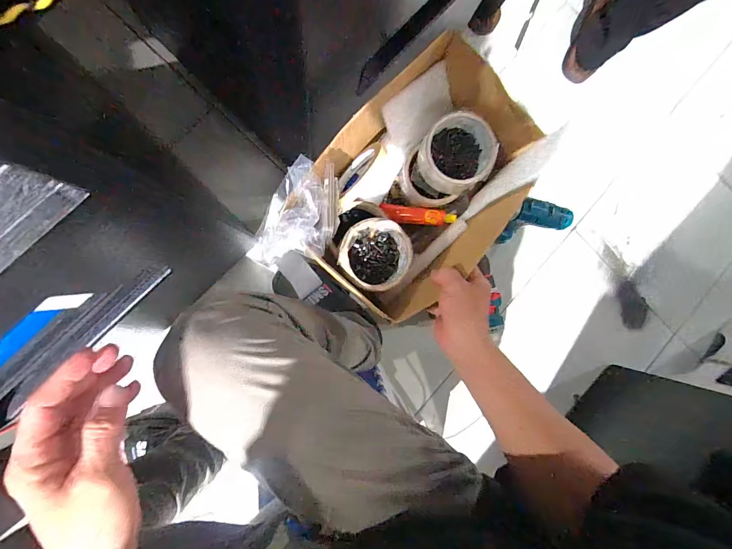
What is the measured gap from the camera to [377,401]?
1.289 feet

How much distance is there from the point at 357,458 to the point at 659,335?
0.97m

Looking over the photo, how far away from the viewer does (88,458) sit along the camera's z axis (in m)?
0.23

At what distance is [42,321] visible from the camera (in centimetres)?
33.3

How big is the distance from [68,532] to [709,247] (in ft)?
4.45

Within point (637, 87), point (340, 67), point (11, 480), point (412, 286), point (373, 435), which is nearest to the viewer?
point (11, 480)

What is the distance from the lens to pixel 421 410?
2.708ft

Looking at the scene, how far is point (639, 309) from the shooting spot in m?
0.91

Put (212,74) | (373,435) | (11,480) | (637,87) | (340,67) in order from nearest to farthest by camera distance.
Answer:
(11,480)
(373,435)
(212,74)
(340,67)
(637,87)

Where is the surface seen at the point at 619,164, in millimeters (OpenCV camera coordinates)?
(631, -274, 865)

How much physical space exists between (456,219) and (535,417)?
262mm

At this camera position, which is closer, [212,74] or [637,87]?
[212,74]

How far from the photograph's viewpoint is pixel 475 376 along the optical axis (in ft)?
1.26

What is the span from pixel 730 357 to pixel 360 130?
1155 millimetres

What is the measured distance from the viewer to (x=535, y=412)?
0.36 meters

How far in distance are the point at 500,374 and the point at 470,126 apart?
0.30 metres

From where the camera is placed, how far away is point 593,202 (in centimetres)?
86.8

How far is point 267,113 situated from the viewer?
0.77 metres

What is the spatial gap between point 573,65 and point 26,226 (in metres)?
1.06

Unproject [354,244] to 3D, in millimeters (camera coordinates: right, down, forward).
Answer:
(-14, -39, 447)

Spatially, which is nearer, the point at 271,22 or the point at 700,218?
the point at 271,22

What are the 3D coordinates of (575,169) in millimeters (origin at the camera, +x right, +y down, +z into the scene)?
(539, -270, 897)

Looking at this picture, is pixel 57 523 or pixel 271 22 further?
pixel 271 22
